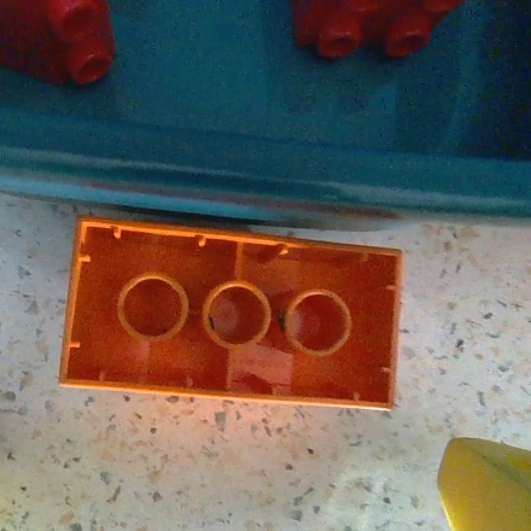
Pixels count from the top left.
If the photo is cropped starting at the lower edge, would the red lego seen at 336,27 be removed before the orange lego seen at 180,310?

No.

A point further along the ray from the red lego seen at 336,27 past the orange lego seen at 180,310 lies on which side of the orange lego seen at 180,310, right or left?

Left.

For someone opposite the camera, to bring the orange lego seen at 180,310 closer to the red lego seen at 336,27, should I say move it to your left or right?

Left.

